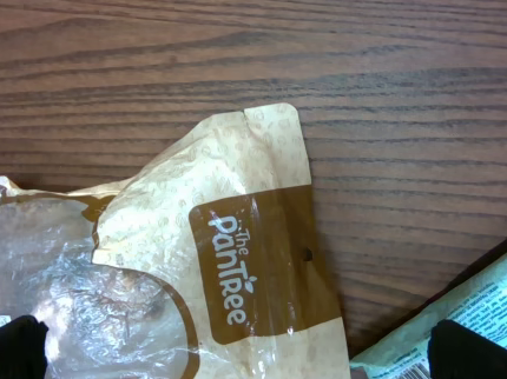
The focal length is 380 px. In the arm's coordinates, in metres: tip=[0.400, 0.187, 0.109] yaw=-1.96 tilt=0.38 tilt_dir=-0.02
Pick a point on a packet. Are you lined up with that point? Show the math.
Packet: pixel (162, 264)
Spot straight below the gripper: (274, 256)
Gap right in the picture ≈ -0.053 m
Gap up in the picture ≈ -0.005 m
Picture right, in the arm's axes = (cos(yaw), sin(yaw)) = (cos(-1.96), sin(-1.96)) = (-0.379, -0.925)
Picture up, in the arm's axes = (-sin(yaw), cos(yaw)) = (0.925, -0.379)
Move = gap right × picture right + gap up × picture up = -0.053 × (-0.379, -0.925) + (-0.005) × (0.925, -0.379) = (0.015, 0.051) m
Goal = tip + move = (0.400, 0.187) + (0.015, 0.051) = (0.415, 0.238) m
Distance to move = √(0.015² + 0.051²) = 0.053 m
Lined up (within 0.02 m)? 0.053 ≥ 0.02, so no
